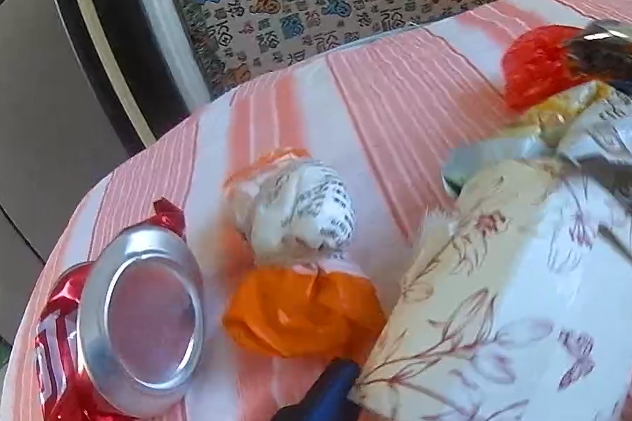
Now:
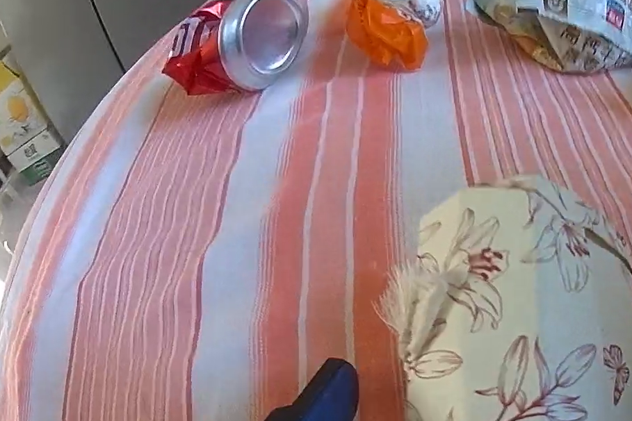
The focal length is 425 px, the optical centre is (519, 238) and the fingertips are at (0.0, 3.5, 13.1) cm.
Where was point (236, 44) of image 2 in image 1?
[110, 363]
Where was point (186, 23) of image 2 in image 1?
[44, 333]
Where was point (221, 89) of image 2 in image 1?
out of view
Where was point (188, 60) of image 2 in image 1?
[68, 403]
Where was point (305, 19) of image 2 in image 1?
[194, 276]
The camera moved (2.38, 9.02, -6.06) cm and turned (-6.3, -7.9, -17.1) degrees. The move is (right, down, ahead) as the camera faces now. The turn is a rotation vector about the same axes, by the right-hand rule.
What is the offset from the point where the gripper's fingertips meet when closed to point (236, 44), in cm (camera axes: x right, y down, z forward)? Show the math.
In image 1: (110, 363)
Lens distortion: too large to triangulate
Estimated depth ≈ 16.3 cm
Right of the camera ≈ -14.3 cm
Down from the camera ≈ -9.8 cm
From the fingertips = (right, down, depth) − fingertips = (-14.3, -9.8, 16.3) − (0.0, 3.5, 13.1) = (-14.3, -13.3, 3.2) cm
If I closed now, would that point be between the fingertips? no
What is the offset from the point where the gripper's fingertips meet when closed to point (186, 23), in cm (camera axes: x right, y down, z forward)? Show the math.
In image 1: (44, 333)
Lens distortion: too large to triangulate
Estimated depth ≈ 14.7 cm
Right of the camera ≈ -17.2 cm
Down from the camera ≈ -11.1 cm
From the fingertips = (right, down, depth) − fingertips = (-17.2, -11.1, 14.7) − (0.0, 3.5, 13.1) = (-17.2, -14.6, 1.6) cm
If I closed now, would that point be between the fingertips? no
